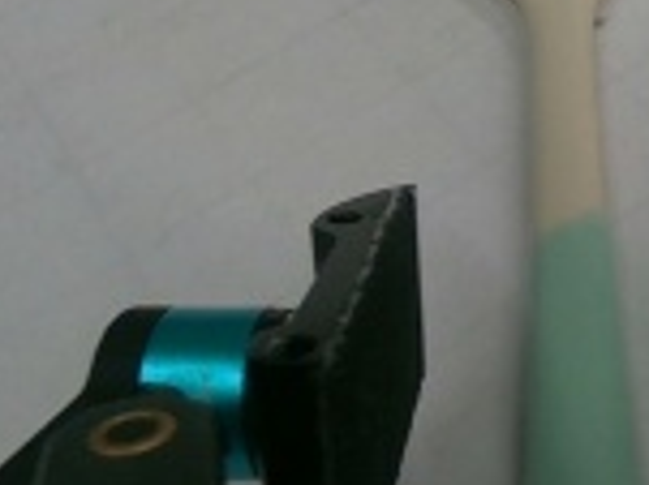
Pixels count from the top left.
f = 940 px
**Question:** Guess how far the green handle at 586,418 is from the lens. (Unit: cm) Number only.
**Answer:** 10.3

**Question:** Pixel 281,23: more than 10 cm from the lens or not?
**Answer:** Yep

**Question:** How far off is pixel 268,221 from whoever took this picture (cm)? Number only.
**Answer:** 13.2

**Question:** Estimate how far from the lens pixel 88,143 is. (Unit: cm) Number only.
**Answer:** 14.8

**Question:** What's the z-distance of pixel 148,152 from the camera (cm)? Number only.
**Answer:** 14.4

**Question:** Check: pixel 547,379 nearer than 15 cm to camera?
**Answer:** Yep

